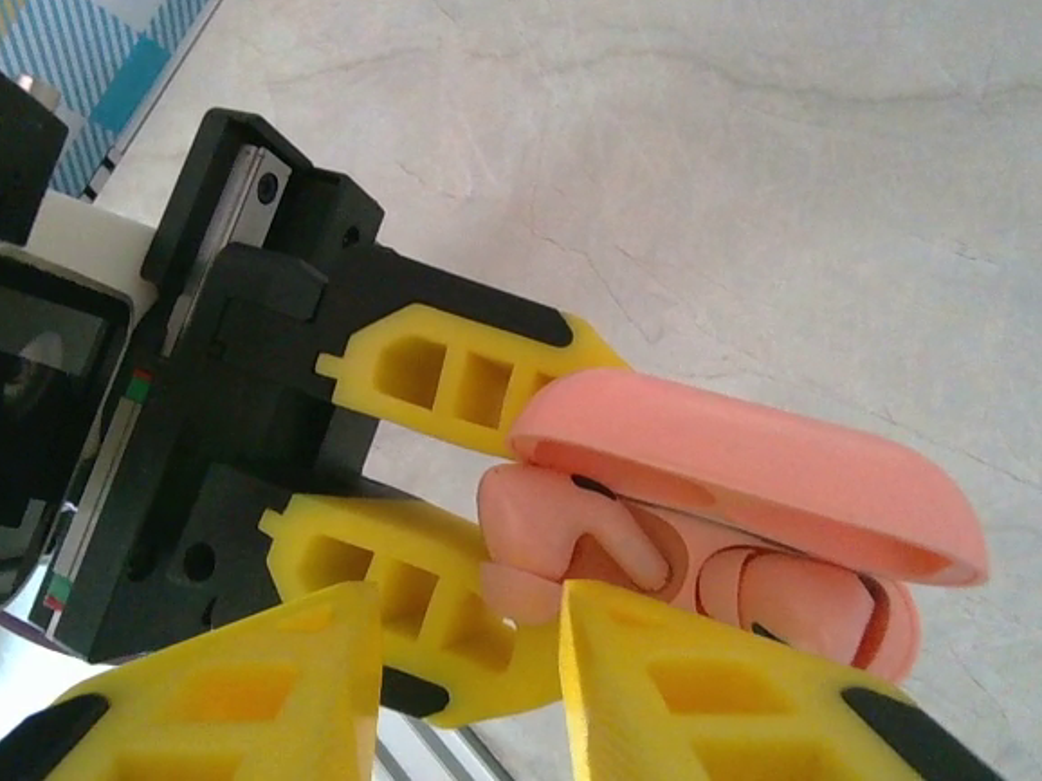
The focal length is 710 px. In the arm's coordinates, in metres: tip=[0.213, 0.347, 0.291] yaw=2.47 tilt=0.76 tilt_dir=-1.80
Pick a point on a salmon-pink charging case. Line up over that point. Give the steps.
Salmon-pink charging case: at (779, 523)
Where the gripper would land: (489, 609)
Error right in the picture ≈ 0.039 m
Error up in the picture ≈ 0.012 m
Picture right, in the arm's axes = (cos(yaw), sin(yaw)) = (cos(2.47), sin(2.47)) = (-0.783, 0.622)
Picture up, in the arm's axes = (-sin(yaw), cos(yaw)) = (-0.622, -0.783)
Move = error right × picture right + error up × picture up = 0.039 × (-0.783, 0.622) + 0.012 × (-0.622, -0.783) = (-0.038, 0.015) m
Goal = tip + move = (0.213, 0.347) + (-0.038, 0.015) = (0.175, 0.362) m
Length of the move = √((-0.038)² + 0.015²) = 0.041 m
Lined up already (within 0.02 m)? 0.041 ≥ 0.02, so no
